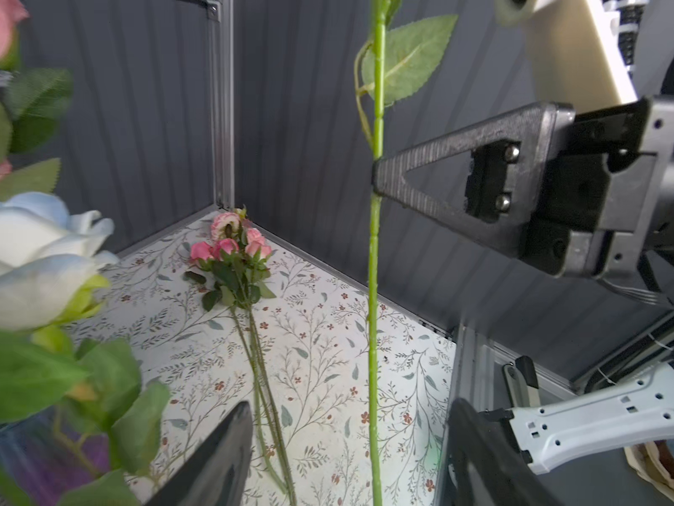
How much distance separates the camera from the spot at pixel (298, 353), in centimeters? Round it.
55 centimeters
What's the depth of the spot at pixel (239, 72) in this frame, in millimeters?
650 millimeters
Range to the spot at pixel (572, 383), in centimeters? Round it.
63 centimeters
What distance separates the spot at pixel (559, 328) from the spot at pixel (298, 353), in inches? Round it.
22 inches
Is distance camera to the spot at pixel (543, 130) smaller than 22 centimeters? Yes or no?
Yes
